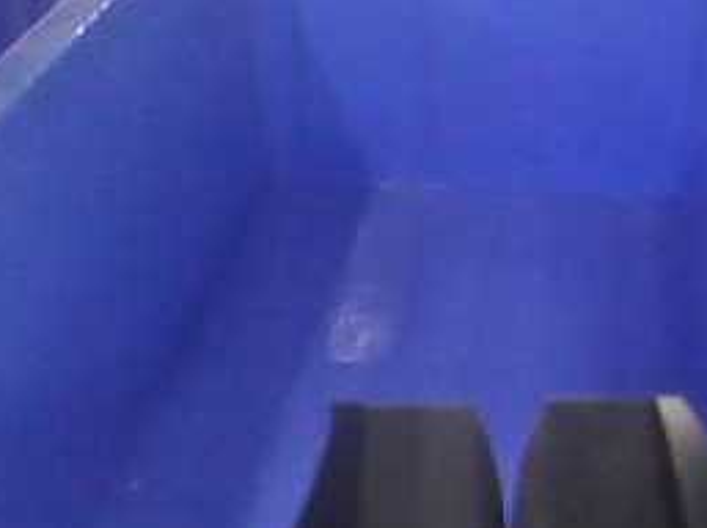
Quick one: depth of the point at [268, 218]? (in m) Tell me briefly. The z-distance from the camera to the point at [268, 218] is 0.702 meters.
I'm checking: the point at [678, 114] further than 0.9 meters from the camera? no
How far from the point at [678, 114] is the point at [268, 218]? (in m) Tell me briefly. Straight-line distance, the point at [268, 218] to the point at [678, 114]: 0.216 meters.
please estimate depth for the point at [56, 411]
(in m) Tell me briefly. The distance from the camera to the point at [56, 411] is 0.493 meters.
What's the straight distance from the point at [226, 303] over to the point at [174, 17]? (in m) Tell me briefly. The point at [226, 303] and the point at [174, 17] sit about 0.135 meters from each other.
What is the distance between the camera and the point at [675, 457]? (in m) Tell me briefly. Seen from the camera, the point at [675, 457] lies at a depth of 0.107 meters.
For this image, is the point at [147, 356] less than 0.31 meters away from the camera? no
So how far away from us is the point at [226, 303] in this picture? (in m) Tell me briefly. The estimated depth of the point at [226, 303] from the camera is 0.639 meters.
